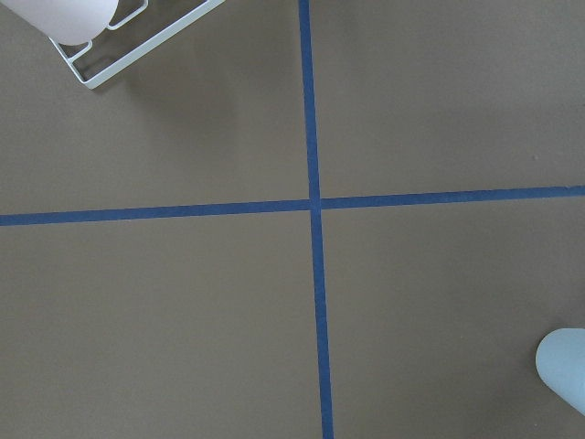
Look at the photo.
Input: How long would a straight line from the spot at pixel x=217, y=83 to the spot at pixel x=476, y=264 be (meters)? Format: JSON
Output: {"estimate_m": 0.292}
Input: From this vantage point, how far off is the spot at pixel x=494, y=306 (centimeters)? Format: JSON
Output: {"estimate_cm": 38.5}
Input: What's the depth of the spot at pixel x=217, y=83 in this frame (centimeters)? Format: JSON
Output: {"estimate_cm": 39.9}
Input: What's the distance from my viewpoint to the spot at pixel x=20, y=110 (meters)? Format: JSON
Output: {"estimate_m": 0.398}
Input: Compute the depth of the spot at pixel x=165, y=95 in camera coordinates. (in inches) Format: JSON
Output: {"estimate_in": 15.7}
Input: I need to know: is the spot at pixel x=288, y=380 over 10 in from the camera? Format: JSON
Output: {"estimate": true}
